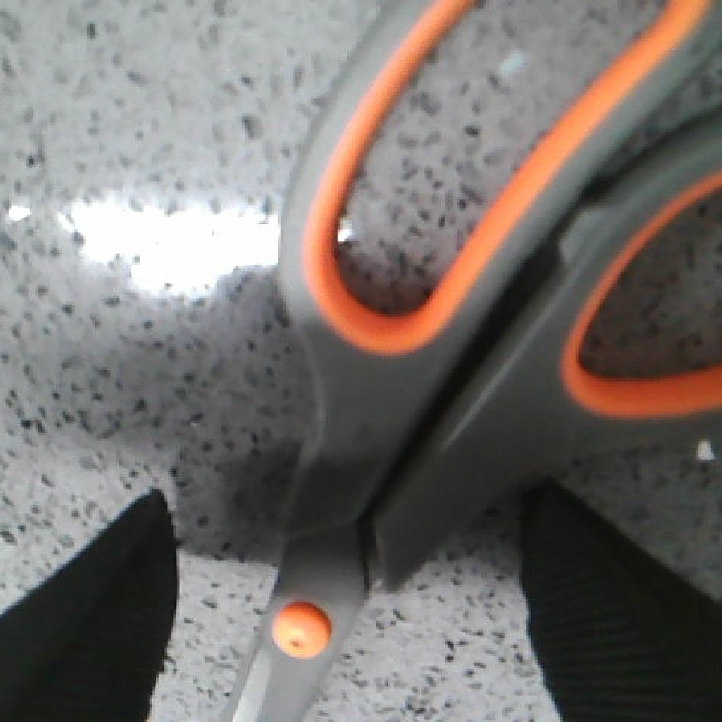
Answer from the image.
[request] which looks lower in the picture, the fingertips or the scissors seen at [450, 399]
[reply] the fingertips
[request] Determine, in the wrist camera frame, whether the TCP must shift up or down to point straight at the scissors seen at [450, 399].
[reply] up
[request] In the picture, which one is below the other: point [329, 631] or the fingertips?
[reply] point [329, 631]
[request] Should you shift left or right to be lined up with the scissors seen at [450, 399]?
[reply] right
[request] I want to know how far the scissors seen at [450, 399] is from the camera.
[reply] 0.110 m
